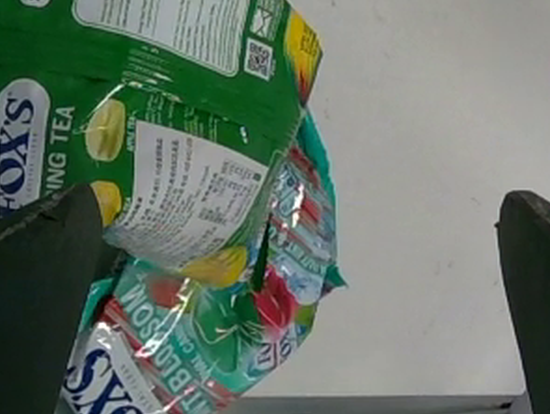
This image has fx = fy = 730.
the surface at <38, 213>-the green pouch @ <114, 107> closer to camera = the surface at <38, 213>
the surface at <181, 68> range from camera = 215 millimetres
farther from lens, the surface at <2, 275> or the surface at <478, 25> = the surface at <478, 25>
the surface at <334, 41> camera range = 334 millimetres
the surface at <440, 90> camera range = 418 millimetres
